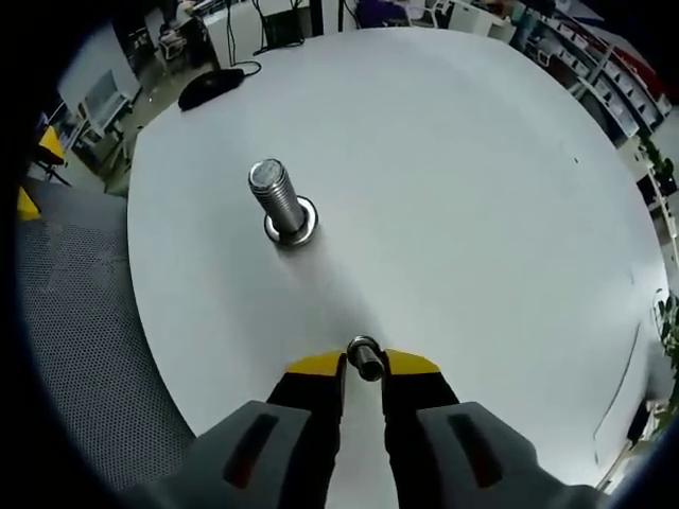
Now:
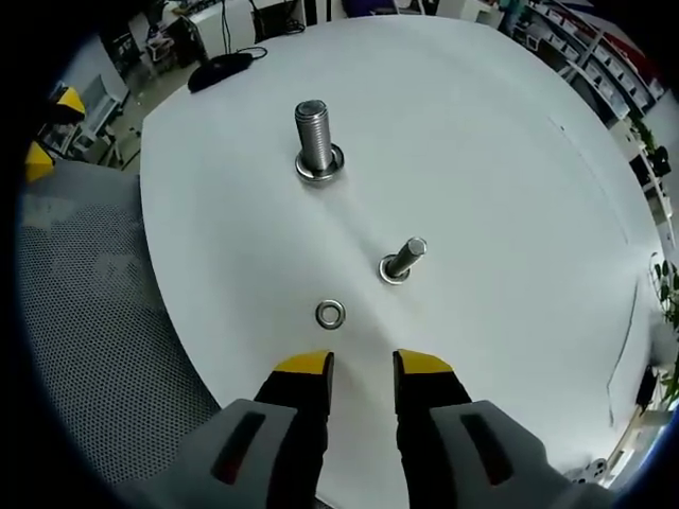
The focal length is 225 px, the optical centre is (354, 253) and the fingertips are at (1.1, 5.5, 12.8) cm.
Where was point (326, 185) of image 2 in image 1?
[301, 246]
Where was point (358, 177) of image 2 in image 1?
[338, 227]
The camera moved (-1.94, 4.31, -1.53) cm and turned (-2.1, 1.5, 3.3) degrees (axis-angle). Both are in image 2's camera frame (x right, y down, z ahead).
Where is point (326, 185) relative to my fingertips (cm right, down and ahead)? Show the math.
In image 1: (301, 246)
Lens distortion: small
Corrected for the turn = (301, 246) rotated by (2.1, -1.5, -3.3) degrees = (294, 241)
Disparity in y = 241 - 185 = 56 px
Pixels from centre = 241 - 253 = -12 px
Depth = (focal length · move down - pixels from centre · move ahead) / disparity = (225 · 4.31 - (-12) · (-1.53)) / 56 = (969.75 - 18.36) / 56 = 951.39 / 56 = 17.0 cm
Right of the camera ≈ -2.2 cm
Down from the camera ≈ -5.4 cm
Offset = (right, down, depth) - fingertips = (-2.2, -5.4, 17.0) - (1.1, 5.5, 12.8) = (-3.3, -10.9, 4.2) cm
If I closed now, would that point be between the fingertips? no
